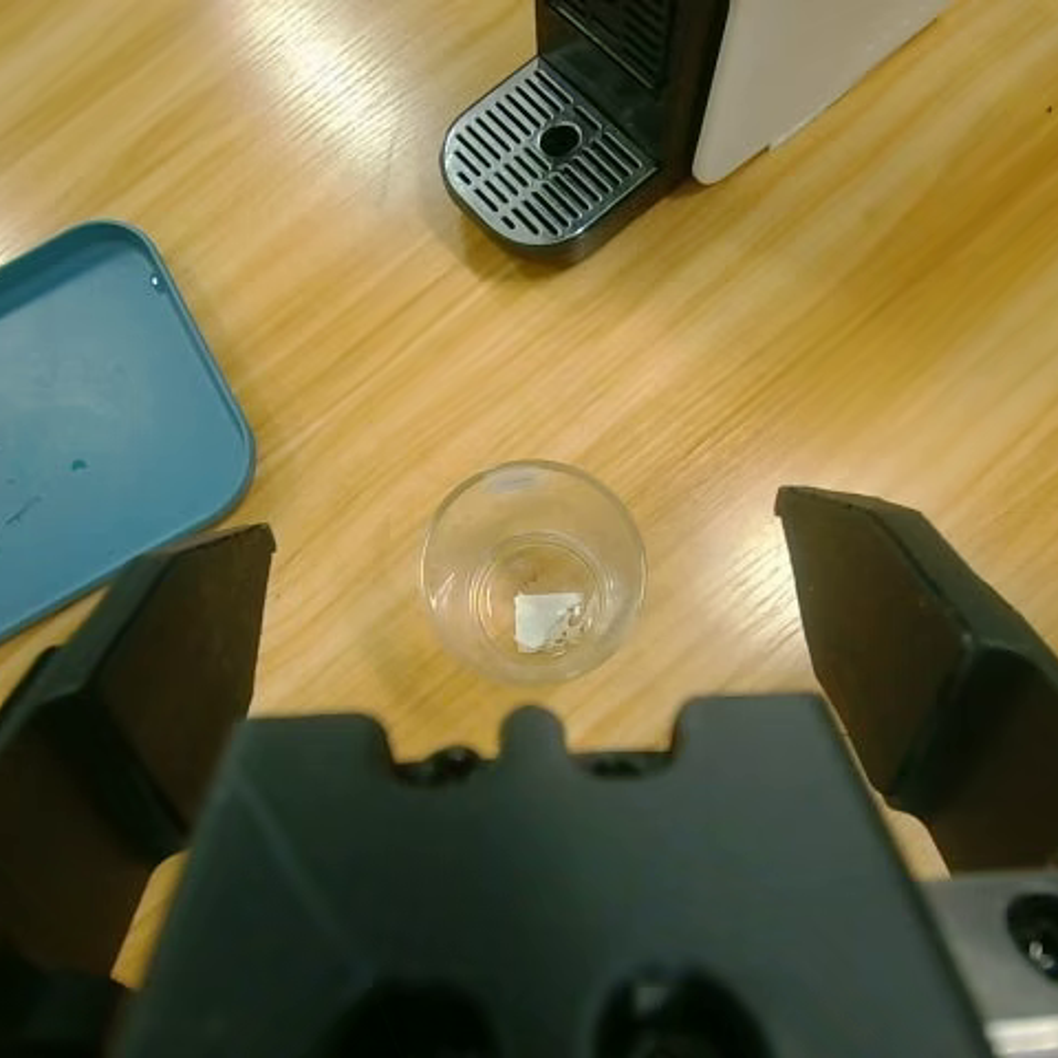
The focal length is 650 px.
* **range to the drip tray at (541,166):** 0.29m
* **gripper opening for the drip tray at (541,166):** 0.09m
